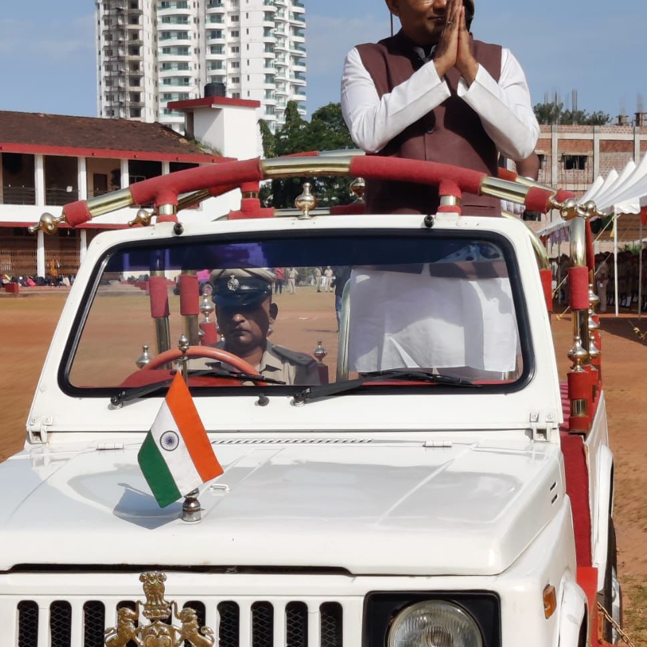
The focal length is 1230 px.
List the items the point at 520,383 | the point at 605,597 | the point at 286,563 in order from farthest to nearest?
1. the point at 605,597
2. the point at 520,383
3. the point at 286,563

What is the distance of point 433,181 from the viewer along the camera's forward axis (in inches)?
146

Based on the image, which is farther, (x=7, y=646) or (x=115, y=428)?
(x=115, y=428)

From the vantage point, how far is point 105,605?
2416 millimetres

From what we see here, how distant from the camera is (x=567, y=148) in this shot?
78.5 meters

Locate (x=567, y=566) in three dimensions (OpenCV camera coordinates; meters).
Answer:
(0.58, 0.58, 2.91)

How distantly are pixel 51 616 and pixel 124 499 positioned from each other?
0.36 m

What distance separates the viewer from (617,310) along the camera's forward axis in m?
34.8

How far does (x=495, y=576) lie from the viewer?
2309mm

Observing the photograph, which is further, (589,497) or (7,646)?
(589,497)

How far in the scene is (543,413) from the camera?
329 centimetres

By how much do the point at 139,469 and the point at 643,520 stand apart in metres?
5.78

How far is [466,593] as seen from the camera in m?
2.30

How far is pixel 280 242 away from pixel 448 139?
78 centimetres

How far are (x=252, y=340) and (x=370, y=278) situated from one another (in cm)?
41

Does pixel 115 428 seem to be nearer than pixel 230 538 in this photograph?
No

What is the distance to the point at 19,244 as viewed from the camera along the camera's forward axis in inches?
2175

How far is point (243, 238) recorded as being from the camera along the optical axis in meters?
3.69

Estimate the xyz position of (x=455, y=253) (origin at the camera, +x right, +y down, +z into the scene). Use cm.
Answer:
(39, -21, 361)

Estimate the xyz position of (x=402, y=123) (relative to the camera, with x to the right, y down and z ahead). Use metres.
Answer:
(0.25, -0.64, 3.93)

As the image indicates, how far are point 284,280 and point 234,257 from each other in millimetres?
167

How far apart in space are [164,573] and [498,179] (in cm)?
173

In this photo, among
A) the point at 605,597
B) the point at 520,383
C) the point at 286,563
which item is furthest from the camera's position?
the point at 605,597
